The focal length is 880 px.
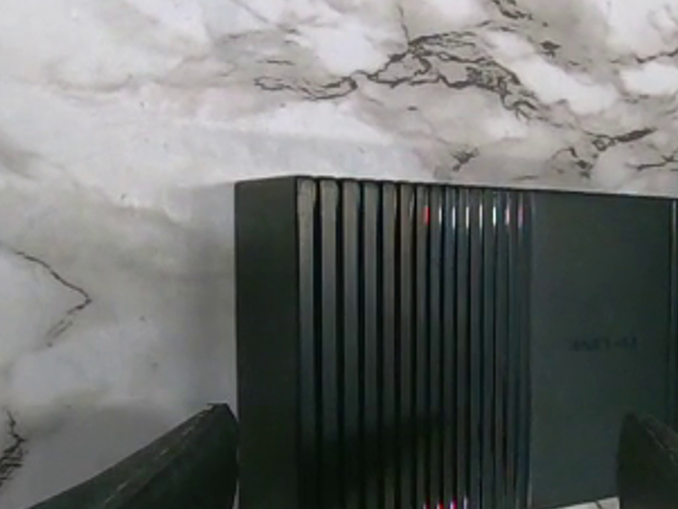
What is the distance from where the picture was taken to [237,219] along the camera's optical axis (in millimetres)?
168

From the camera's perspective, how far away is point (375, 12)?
184 millimetres

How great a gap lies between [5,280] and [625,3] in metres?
0.154

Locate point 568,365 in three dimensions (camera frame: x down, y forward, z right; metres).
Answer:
(0.022, 0.173, 0.046)

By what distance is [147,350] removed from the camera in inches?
6.46

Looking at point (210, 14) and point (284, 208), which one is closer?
point (284, 208)

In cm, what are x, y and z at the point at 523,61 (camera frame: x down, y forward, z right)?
(-4.4, 20.1, 4.2)

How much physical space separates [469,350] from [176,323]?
54 mm

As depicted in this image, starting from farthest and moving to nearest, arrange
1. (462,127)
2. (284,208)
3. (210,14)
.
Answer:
(462,127), (210,14), (284,208)

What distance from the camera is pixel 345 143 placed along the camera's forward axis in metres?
0.181

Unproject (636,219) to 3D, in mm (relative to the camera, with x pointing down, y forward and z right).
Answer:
(-8, 181, 63)

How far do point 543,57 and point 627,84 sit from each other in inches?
1.05

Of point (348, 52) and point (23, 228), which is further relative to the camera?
point (348, 52)

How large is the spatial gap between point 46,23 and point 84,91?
1.2cm

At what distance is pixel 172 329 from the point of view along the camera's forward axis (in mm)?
166

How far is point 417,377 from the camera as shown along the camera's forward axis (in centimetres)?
15.6

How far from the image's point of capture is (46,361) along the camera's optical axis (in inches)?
6.17

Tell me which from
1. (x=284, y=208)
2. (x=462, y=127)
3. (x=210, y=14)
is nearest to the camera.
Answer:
(x=284, y=208)

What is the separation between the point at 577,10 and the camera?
0.681 feet

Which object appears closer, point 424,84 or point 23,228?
point 23,228

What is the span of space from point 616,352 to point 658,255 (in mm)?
24

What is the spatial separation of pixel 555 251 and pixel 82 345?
0.089m

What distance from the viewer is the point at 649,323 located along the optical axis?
18.3 centimetres
